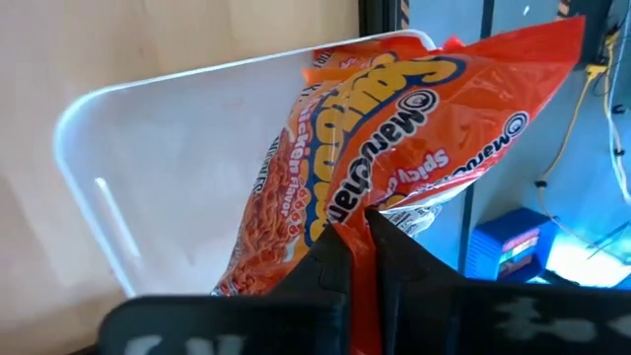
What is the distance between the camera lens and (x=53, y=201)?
0.192 m

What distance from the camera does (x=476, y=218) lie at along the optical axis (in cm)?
189.7

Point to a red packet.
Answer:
[394,129]

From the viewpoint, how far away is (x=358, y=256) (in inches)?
3.20

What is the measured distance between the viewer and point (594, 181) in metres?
2.480

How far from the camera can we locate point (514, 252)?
6.300ft

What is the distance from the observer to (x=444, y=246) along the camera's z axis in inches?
72.52

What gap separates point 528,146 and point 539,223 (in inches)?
18.84

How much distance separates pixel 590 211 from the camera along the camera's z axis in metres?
2.627

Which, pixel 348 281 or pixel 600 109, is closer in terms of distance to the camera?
pixel 348 281

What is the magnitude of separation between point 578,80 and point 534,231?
94.7 cm

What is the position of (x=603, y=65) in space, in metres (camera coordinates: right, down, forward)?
(1.748, -0.677, 1.934)

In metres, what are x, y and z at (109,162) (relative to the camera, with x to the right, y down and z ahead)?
(-0.127, -0.010, 0.199)

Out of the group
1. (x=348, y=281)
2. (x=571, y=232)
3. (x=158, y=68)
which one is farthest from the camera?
(x=571, y=232)

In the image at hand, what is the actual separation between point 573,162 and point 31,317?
2850mm

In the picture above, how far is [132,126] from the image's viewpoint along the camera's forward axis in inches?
7.81

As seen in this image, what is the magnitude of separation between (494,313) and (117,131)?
217 mm
